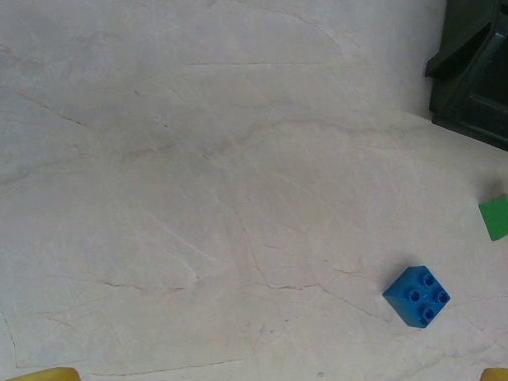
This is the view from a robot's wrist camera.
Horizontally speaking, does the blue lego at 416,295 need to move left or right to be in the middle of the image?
Left
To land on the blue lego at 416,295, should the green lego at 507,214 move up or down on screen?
Down
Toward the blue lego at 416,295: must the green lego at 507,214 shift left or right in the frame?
Left
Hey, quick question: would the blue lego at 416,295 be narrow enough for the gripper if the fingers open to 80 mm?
Yep
